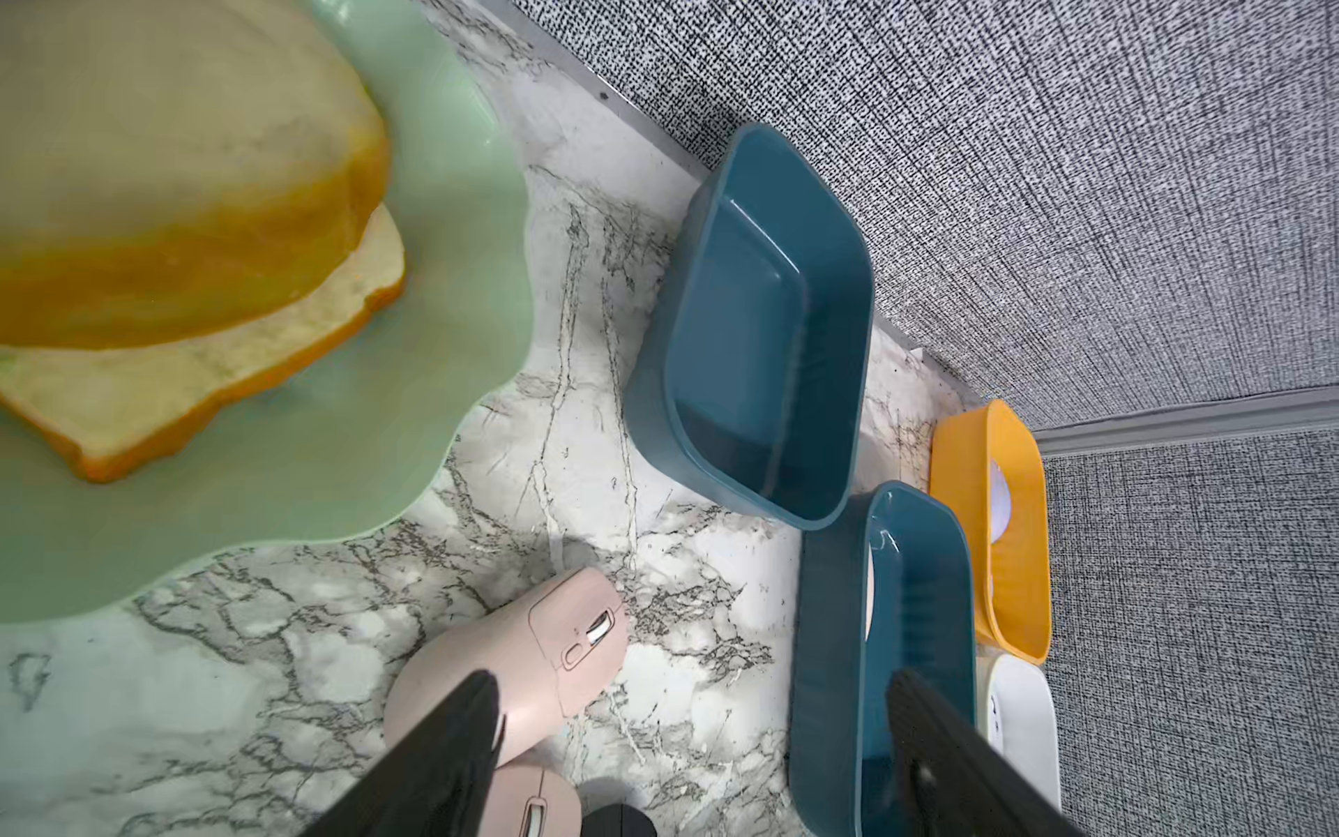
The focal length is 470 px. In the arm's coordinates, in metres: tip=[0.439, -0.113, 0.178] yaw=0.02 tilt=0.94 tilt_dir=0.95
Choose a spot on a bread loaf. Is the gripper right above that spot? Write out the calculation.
Bread loaf: at (182, 182)
Where the gripper would land: (462, 609)
Gap right in the picture ≈ -0.101 m
Gap up in the picture ≈ 0.114 m
Picture right, in the arm's axes = (cos(yaw), sin(yaw)) = (cos(0.02), sin(0.02)) = (1.000, 0.020)
Picture up, in the arm's axes = (-sin(yaw), cos(yaw)) = (-0.020, 1.000)
Move = gap right × picture right + gap up × picture up = -0.101 × (1.000, 0.020) + 0.114 × (-0.020, 1.000) = (-0.103, 0.112) m
New position = tip + move = (0.439, -0.113) + (-0.103, 0.112) = (0.336, -0.001) m
Distance to move = √((-0.103)² + 0.112²) = 0.152 m
Lined up (within 0.02 m)? 0.152 ≥ 0.02, so no
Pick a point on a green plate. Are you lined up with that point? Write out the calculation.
Green plate: at (405, 405)
Where the gripper would land: (462, 609)
Gap right in the picture ≈ -0.038 m
Gap up in the picture ≈ 0.078 m
Picture right, in the arm's axes = (cos(yaw), sin(yaw)) = (cos(0.02), sin(0.02)) = (1.000, 0.020)
Picture up, in the arm's axes = (-sin(yaw), cos(yaw)) = (-0.020, 1.000)
Move = gap right × picture right + gap up × picture up = -0.038 × (1.000, 0.020) + 0.078 × (-0.020, 1.000) = (-0.040, 0.077) m
New position = tip + move = (0.439, -0.113) + (-0.040, 0.077) = (0.399, -0.036) m
Distance to move = √((-0.040)² + 0.077²) = 0.087 m
Lined up (within 0.02 m)? 0.087 ≥ 0.02, so no
